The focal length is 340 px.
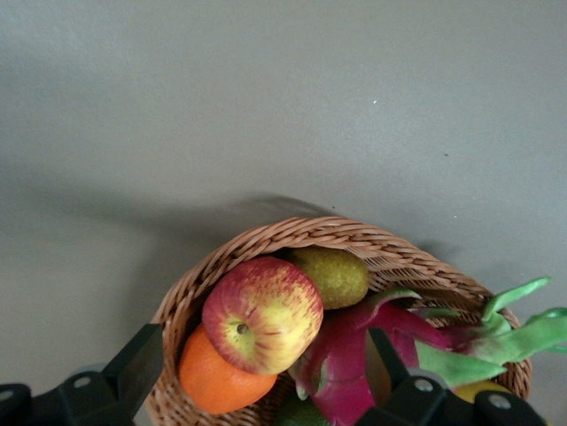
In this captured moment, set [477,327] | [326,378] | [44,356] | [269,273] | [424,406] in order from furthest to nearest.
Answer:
[44,356]
[477,327]
[326,378]
[269,273]
[424,406]

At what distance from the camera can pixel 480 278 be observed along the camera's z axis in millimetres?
350

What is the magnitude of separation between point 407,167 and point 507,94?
109 millimetres

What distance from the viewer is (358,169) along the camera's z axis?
0.966 ft

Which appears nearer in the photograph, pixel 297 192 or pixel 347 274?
pixel 347 274

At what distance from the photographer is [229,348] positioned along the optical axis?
0.21m

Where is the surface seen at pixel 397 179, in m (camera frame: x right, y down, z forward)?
(0.098, -0.033, 0.303)

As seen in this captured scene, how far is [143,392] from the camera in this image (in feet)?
0.43

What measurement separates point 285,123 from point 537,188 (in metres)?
0.26

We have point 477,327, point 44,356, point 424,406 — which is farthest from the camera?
point 44,356

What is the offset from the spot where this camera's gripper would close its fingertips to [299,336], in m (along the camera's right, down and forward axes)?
(0.018, 0.006, 0.032)

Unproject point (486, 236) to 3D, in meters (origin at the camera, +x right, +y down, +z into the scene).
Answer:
(0.198, 0.019, 0.337)

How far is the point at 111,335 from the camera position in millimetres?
296

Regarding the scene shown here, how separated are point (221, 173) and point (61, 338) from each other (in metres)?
0.20

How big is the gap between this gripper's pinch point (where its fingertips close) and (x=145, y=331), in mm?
55

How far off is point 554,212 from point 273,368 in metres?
0.33

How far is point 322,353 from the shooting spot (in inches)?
9.46

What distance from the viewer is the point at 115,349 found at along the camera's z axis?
301 millimetres

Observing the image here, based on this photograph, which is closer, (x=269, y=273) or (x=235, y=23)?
(x=269, y=273)

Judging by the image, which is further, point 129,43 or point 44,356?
point 44,356

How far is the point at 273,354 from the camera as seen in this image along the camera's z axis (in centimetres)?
19.4

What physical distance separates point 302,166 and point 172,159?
104mm

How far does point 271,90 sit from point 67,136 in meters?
0.15

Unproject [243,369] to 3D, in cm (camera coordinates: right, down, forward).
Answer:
(-2.7, 9.5, 21.3)

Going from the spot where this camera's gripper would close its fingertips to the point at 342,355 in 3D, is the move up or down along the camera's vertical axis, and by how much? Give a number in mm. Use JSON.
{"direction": "down", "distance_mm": 33}

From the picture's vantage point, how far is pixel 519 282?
361mm

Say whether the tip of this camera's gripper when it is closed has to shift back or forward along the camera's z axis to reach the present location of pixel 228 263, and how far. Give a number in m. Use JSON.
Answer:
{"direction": "forward", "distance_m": 0.063}
